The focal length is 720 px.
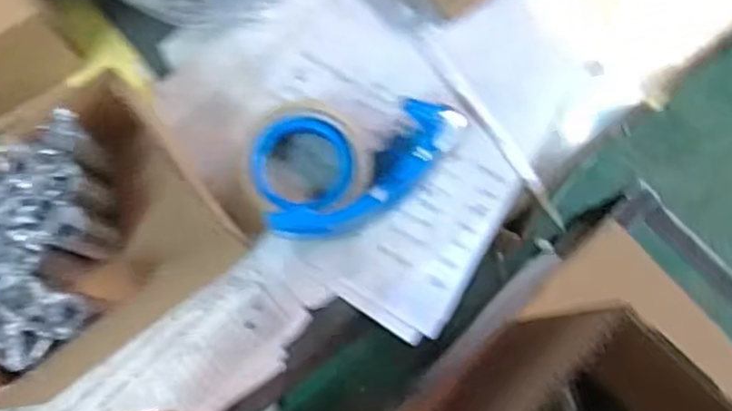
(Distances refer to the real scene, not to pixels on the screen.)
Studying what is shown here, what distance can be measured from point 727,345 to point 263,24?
1.846ft

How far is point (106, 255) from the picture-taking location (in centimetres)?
52.4

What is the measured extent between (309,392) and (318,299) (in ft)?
2.37

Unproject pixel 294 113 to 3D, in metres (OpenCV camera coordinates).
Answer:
(-0.052, -0.067, 0.514)

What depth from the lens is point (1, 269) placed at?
45.2 centimetres

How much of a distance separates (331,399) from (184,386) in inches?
28.29

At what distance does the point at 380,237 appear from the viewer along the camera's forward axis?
54.3 centimetres

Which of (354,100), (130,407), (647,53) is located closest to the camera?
(130,407)

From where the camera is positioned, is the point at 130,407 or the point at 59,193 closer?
the point at 59,193

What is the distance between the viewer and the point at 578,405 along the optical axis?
25.70 inches

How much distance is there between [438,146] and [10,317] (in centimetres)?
29.7

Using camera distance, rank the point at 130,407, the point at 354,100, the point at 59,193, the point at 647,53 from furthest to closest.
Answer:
the point at 647,53 → the point at 354,100 → the point at 130,407 → the point at 59,193

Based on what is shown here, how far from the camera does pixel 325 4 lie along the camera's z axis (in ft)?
1.89

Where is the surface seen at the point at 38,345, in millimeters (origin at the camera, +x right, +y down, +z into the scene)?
(-201, 85, 443)

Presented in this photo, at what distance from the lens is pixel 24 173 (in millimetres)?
466

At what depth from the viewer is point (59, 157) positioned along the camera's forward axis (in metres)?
0.47

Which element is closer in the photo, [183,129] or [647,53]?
[183,129]

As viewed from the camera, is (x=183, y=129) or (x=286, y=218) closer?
(x=286, y=218)

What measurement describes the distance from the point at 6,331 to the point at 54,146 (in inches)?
4.73

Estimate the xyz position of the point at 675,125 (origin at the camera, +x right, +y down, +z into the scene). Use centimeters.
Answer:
(57.4, -15.1, 133.9)

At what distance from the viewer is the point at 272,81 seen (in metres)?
0.57

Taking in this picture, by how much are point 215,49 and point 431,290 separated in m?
0.26

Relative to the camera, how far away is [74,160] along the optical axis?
1.546ft
